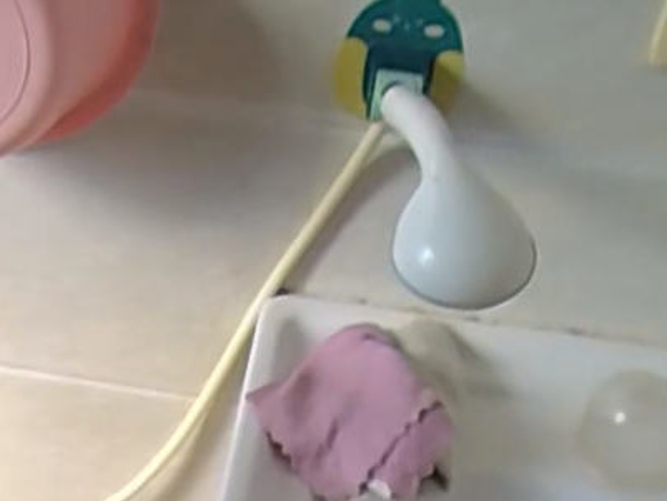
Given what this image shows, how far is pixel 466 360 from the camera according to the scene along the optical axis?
2.864ft

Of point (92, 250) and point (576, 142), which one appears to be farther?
point (92, 250)

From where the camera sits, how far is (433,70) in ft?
2.56

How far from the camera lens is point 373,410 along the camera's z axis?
776mm

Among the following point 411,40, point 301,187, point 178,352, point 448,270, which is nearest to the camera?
point 448,270

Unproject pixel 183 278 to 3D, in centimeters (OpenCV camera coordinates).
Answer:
(-13.9, 2.6, 94.6)

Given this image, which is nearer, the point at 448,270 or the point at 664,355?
the point at 448,270

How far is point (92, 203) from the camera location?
0.91m

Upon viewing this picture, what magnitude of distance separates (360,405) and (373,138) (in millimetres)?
204

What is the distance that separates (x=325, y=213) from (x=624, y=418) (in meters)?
0.28

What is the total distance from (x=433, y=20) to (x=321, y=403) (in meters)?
0.30

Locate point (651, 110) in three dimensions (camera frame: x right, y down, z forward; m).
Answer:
(0.232, -0.104, 0.794)

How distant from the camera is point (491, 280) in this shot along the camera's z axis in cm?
56.4

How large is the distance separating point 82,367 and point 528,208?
0.45 meters

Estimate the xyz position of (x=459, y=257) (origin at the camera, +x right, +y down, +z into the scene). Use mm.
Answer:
(68, 3, 574)

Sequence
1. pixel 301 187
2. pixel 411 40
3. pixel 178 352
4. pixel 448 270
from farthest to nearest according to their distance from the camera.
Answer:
pixel 178 352 → pixel 301 187 → pixel 411 40 → pixel 448 270

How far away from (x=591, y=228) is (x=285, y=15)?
0.30 metres

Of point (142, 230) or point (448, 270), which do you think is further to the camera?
point (142, 230)

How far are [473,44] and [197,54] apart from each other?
23.7cm

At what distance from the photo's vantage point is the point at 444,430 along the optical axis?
0.76 metres

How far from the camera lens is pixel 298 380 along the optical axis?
2.616ft

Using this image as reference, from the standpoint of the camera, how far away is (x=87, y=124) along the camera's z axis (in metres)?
0.85

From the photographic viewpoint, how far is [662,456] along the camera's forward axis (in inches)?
33.04
